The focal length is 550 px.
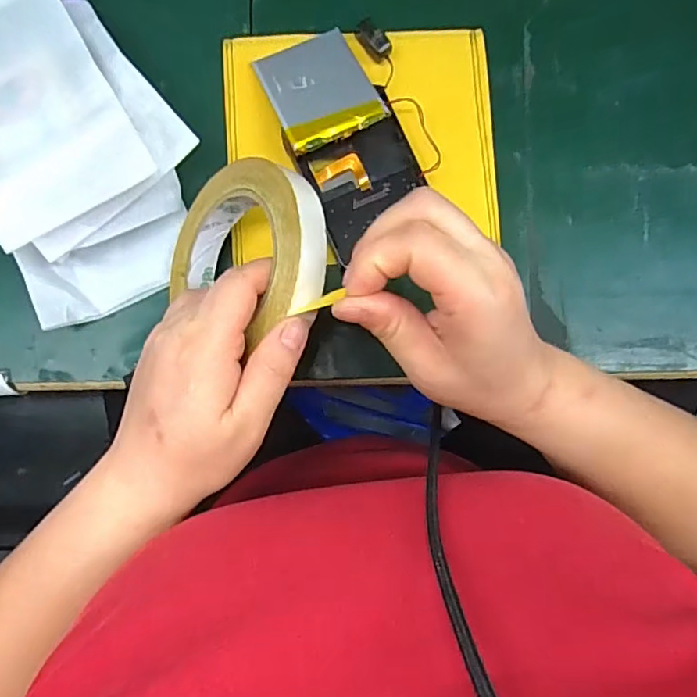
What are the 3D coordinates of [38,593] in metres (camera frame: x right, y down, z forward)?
(-0.151, 0.119, 0.267)

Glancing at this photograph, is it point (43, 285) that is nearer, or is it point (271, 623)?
point (271, 623)

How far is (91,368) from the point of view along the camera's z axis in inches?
13.63

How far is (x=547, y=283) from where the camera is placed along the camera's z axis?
35.8 centimetres

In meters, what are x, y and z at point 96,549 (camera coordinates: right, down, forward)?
(-0.122, 0.098, 0.266)

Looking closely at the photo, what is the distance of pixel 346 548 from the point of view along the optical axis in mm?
226

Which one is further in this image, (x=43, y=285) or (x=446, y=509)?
(x=43, y=285)

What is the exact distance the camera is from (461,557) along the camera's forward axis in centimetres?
21.6

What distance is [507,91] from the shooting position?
364 millimetres

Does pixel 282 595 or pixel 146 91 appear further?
pixel 146 91

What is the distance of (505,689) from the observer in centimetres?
16.9

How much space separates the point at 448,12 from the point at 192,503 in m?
0.346

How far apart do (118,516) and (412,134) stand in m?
0.276

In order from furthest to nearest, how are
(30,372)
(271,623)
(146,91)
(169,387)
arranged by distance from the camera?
(30,372) → (146,91) → (169,387) → (271,623)

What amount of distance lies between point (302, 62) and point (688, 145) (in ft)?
0.856

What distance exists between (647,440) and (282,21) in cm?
34.2

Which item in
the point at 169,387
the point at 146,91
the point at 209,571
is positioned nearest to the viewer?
the point at 209,571

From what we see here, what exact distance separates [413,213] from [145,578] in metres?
0.188

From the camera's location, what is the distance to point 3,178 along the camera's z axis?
0.949 feet

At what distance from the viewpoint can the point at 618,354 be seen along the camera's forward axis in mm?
355

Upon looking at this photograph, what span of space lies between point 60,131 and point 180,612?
0.251 m

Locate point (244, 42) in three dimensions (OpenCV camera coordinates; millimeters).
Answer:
(-69, -202, 362)

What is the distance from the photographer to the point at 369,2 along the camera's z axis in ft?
1.193
